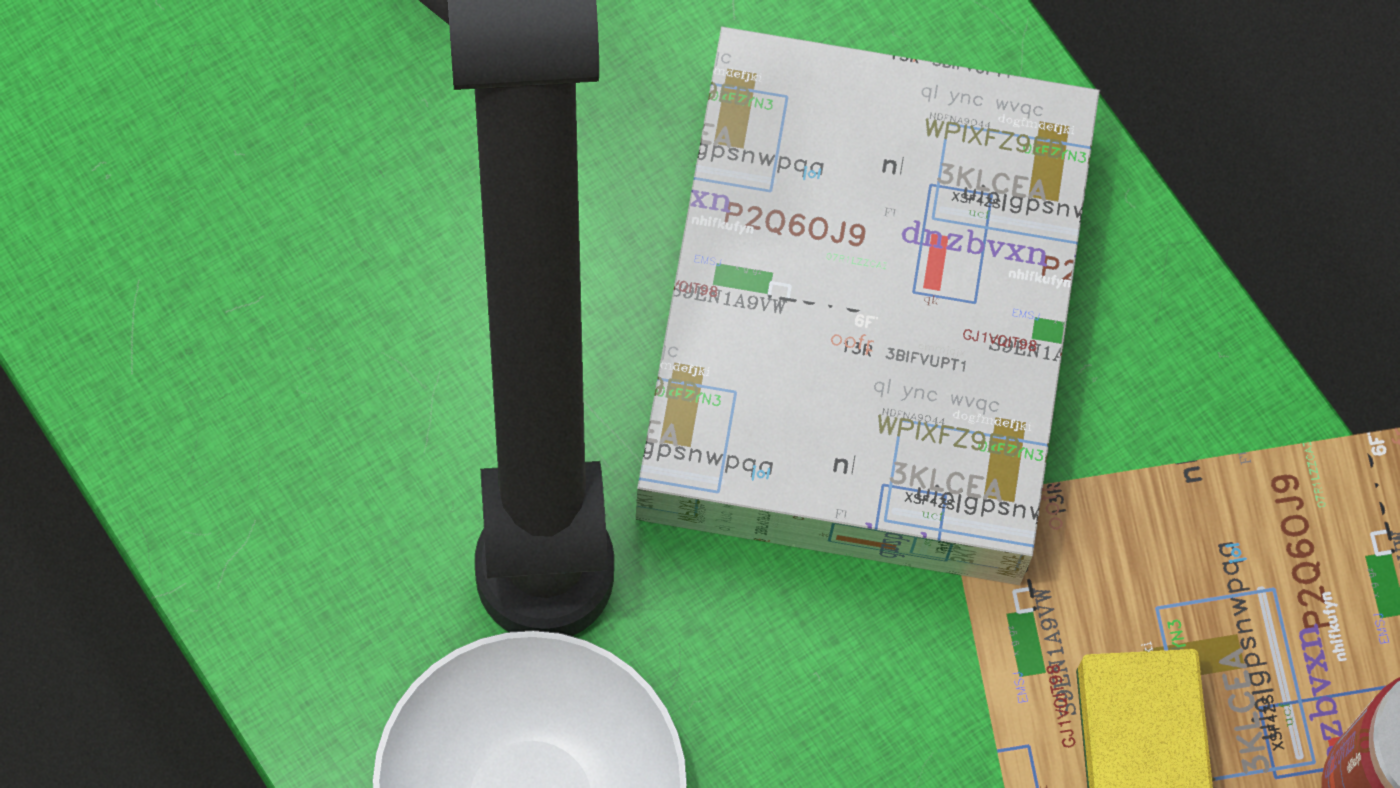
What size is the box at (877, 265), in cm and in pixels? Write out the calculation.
Actual size ≈ 27.1 cm
Edges: (829, 552), (913, 59)
Size in the image = √((913 - 829)² + (552 - 59)²) = 500 px
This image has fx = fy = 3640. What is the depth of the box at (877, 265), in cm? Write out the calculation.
Distance = focal length · actual size / size in the image = 3640 · 27.1 / 500 = 197.3 cm
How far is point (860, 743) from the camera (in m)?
1.891
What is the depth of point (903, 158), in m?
1.936
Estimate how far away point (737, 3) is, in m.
2.024
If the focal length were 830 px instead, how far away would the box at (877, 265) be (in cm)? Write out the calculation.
Distance = focal length · actual size / size in the image = 830 · 27.1 / 500 = 45.0 cm
